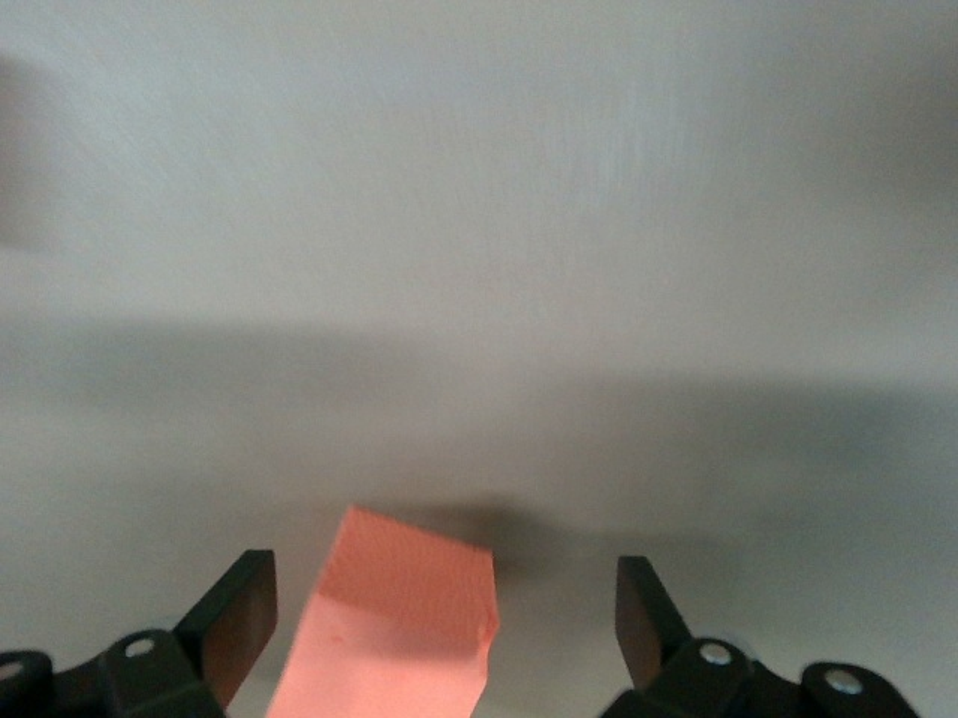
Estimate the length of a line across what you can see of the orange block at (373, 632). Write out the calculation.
Actual size ≈ 5.1 cm
Edge pixels: (306, 610), (487, 670)
Size in pixels = √((487 - 306)² + (670 - 610)²) = 191 px
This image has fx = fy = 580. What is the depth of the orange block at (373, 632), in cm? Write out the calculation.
Depth = focal length × actual size / size in pixels = 580 × 5.1 / 191 = 15.5 cm
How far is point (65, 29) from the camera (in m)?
0.18
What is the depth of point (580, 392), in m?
0.20
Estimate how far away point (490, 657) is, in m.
0.22
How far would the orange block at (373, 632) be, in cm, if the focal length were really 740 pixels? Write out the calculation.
Depth = focal length × actual size / size in pixels = 740 × 5.1 / 191 = 19.8 cm
